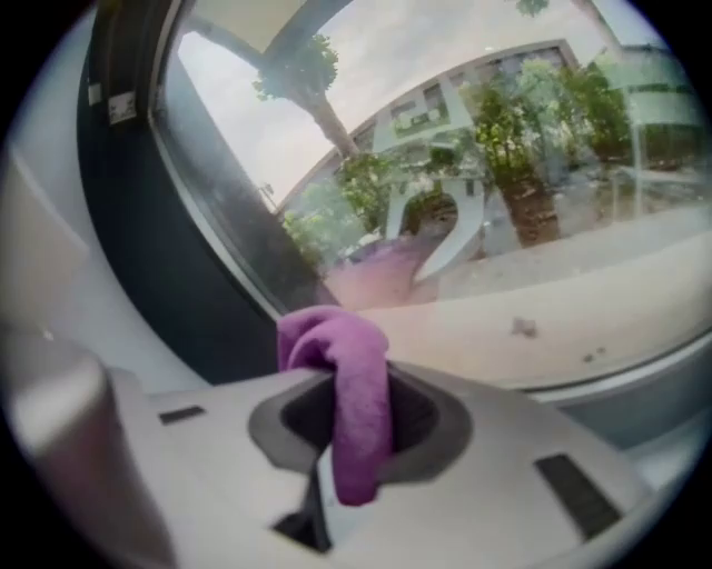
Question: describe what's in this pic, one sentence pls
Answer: A fisheye view shows a purple cloth draped through an opening in a light grey surface, in front of a large window with trees and a building outside.

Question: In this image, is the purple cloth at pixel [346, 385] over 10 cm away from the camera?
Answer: Nope.

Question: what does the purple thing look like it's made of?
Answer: It looks like soft fabric, probably a towel-like cloth.

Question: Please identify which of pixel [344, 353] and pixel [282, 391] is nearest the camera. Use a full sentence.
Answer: Between pixel [344, 353] and pixel [282, 391], the one that comes first in depth is pixel [282, 391].

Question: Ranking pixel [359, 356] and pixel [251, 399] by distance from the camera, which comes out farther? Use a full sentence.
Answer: Of pixel [359, 356] and pixel [251, 399], the more remote from the camera is pixel [359, 356].

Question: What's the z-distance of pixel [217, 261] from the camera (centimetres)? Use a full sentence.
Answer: Measured from the camera, pixel [217, 261] is 17.1 cm away.

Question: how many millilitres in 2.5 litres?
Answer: 2.5 litres is 2500 millilitres.

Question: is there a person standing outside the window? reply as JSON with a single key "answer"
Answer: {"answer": "no"}

